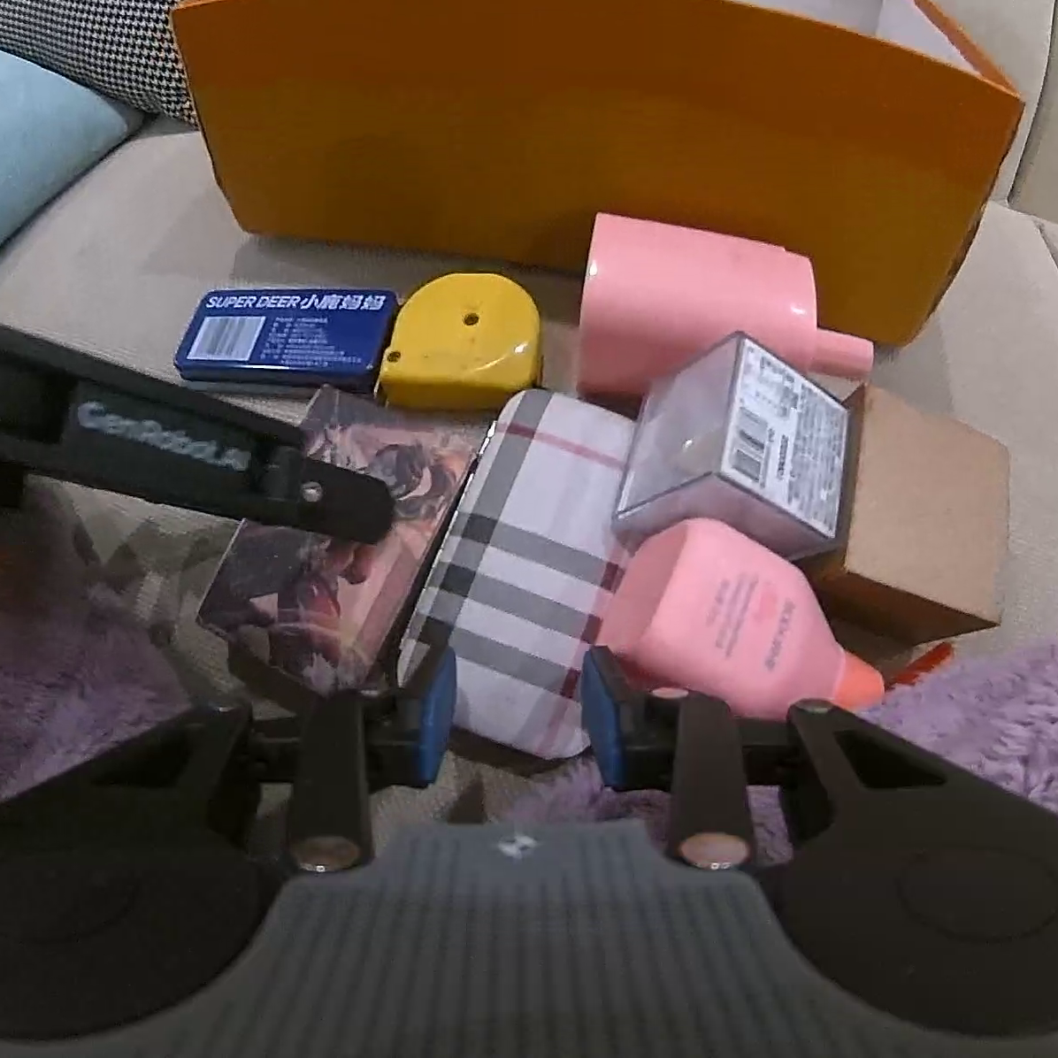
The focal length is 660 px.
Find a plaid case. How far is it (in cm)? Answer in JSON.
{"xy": [525, 563], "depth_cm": 17.0}
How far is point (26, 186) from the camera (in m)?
0.301
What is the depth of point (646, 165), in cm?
19.4
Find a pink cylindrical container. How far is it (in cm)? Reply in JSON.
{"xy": [697, 298], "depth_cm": 17.9}
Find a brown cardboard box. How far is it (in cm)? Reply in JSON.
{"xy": [923, 510], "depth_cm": 15.3}
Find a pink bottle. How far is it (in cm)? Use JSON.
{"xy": [710, 617], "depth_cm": 13.9}
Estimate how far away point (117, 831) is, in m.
0.052
